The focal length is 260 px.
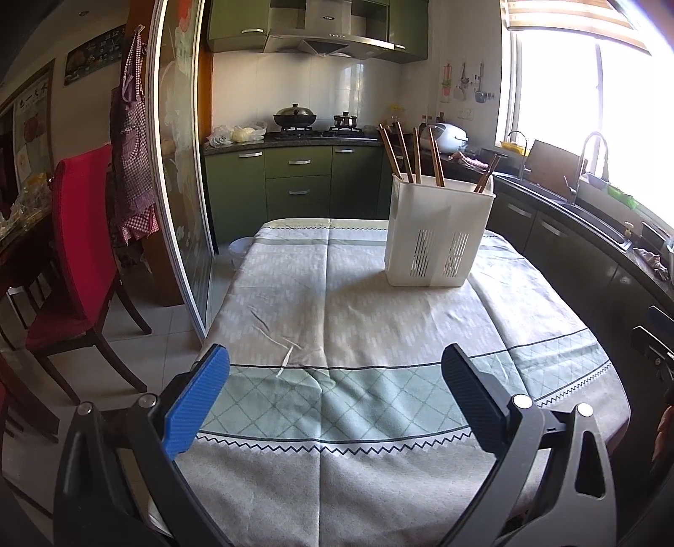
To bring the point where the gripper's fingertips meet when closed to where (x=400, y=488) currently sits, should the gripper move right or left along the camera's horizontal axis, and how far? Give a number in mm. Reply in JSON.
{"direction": "right", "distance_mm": 53}

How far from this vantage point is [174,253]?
79.9 centimetres

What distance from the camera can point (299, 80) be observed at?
5.612 ft

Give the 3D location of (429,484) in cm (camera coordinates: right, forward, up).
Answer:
(7.9, 15.2, -17.4)

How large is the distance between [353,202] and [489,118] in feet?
4.070

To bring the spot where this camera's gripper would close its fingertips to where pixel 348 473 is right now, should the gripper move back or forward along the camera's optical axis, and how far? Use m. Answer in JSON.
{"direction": "forward", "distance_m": 0.034}

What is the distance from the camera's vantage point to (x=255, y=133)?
162.6cm

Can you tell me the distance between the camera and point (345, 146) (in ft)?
5.447

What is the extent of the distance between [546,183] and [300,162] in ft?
5.130

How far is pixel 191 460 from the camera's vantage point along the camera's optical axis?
0.156 meters

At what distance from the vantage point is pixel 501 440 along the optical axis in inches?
2.14

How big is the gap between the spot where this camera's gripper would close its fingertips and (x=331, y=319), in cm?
19.0

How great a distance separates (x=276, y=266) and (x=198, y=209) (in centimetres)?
124.8

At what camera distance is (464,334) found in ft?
0.988

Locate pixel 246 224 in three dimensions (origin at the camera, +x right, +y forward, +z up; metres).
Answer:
(-0.638, 1.771, 0.367)

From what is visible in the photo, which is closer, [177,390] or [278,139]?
[177,390]

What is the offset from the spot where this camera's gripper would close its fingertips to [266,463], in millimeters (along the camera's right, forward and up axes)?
(-55, 36, -120)

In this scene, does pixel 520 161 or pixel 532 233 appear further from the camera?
pixel 520 161

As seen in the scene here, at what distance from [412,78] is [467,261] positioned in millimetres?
2365

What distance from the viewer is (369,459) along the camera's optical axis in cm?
17.8

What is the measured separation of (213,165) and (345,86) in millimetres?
1355

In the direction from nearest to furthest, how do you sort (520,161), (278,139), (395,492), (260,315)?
(395,492), (260,315), (520,161), (278,139)

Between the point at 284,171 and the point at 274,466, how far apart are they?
1.730 meters

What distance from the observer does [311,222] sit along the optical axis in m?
0.567

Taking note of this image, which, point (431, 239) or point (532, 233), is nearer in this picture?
point (431, 239)

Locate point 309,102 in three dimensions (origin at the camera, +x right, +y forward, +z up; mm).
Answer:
(-216, 1847, 1473)

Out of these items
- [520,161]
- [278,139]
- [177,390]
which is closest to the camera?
[177,390]
